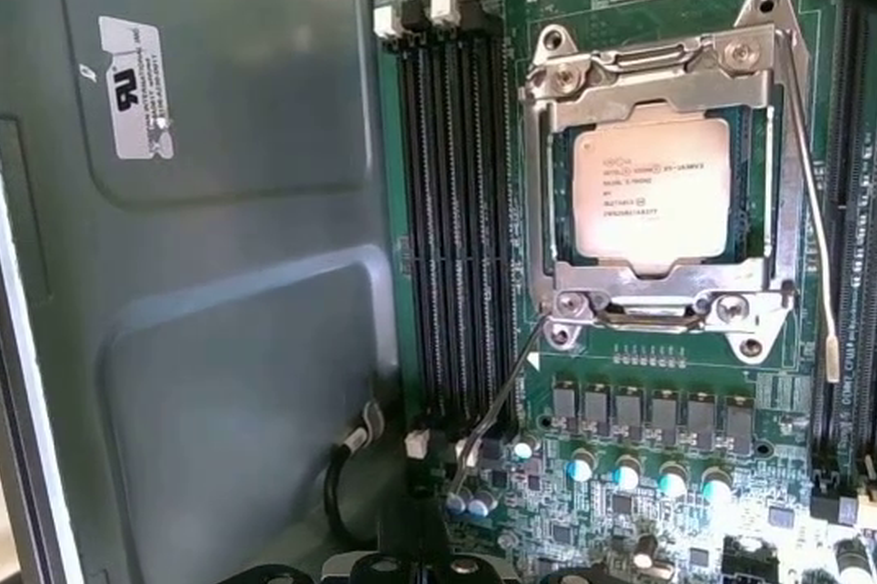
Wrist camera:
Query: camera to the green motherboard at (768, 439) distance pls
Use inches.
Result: 7.6 in
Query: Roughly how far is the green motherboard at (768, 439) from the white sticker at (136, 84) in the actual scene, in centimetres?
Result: 20.3 cm
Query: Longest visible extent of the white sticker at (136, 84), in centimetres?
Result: 3.0 cm
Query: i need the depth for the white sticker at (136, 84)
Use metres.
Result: 0.148 m
